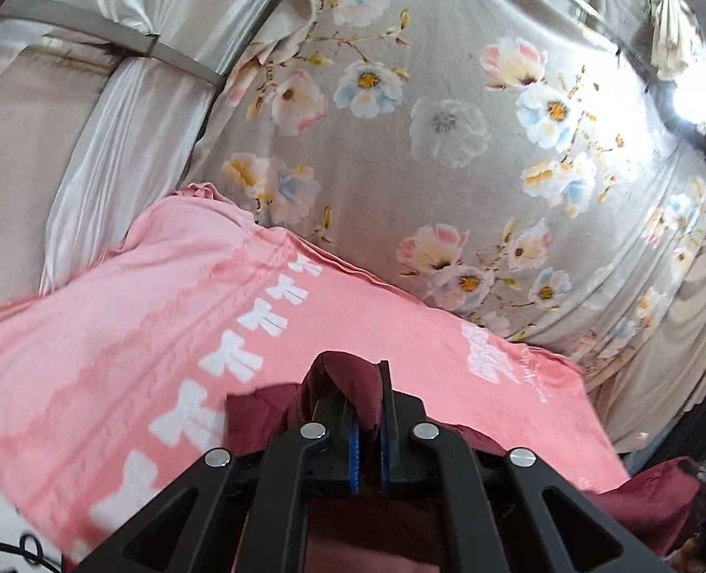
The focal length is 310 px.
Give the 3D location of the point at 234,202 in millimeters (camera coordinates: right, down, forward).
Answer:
(-356, -249, 857)

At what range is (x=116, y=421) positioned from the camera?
28.2 centimetres

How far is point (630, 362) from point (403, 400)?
131.2cm

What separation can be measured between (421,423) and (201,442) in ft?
1.192

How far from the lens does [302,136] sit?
2.463ft

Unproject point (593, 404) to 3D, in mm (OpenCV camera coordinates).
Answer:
(1007, 501, 947)

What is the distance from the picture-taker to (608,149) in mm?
635

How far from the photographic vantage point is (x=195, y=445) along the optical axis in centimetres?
31.7

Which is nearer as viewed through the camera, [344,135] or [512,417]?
[512,417]

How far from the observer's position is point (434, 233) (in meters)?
0.827

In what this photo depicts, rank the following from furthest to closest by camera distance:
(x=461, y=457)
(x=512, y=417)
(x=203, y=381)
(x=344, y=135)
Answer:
(x=344, y=135), (x=512, y=417), (x=203, y=381), (x=461, y=457)

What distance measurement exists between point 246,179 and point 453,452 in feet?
2.935

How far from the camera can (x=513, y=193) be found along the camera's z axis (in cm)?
74.6

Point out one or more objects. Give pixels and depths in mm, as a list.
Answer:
- dark maroon quilted garment [350, 375]: 99 mm

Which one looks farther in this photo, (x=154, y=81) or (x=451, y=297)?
(x=451, y=297)

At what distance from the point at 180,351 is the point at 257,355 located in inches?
5.43

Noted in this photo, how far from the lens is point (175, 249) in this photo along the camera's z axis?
61.4cm

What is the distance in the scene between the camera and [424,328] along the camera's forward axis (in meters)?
0.849
